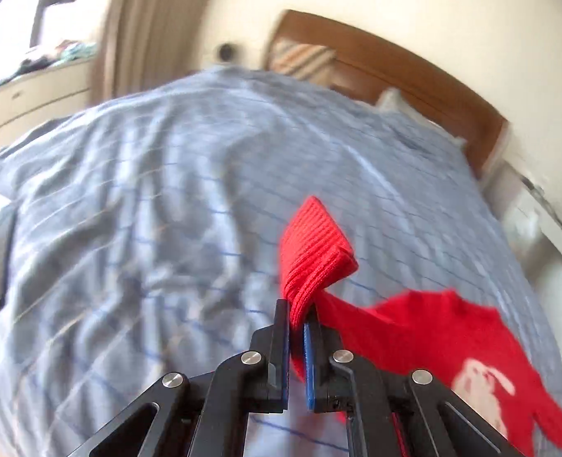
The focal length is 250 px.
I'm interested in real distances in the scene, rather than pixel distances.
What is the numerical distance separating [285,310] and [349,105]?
129.1 cm

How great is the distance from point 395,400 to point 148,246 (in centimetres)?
28.3

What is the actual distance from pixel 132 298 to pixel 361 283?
284 mm

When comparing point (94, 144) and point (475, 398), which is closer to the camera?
point (475, 398)

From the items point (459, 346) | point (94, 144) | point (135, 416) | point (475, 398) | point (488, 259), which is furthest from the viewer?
point (488, 259)

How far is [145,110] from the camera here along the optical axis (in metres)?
0.521

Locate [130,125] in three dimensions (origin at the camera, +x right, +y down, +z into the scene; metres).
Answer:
(-0.328, -0.226, 0.454)

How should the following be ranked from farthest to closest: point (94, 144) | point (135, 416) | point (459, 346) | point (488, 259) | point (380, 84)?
point (380, 84)
point (488, 259)
point (94, 144)
point (459, 346)
point (135, 416)

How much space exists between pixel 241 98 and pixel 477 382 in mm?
1002

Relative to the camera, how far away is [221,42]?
147.9cm

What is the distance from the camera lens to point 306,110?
93.1 centimetres

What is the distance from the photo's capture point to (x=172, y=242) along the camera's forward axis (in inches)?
11.23

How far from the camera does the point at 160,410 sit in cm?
4.7

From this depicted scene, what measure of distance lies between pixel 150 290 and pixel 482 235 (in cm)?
92.5

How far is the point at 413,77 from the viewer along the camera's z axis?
1294 mm

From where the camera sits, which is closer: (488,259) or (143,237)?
(143,237)

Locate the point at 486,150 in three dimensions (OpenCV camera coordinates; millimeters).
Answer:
(1469, -589, 1333)

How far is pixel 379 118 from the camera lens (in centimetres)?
121.1

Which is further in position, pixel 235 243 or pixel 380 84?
pixel 380 84

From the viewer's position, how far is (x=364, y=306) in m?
0.303

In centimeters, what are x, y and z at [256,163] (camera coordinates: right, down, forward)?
(-4.7, -12.5, 48.1)

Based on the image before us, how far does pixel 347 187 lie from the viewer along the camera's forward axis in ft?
1.784

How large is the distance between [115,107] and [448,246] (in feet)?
2.869
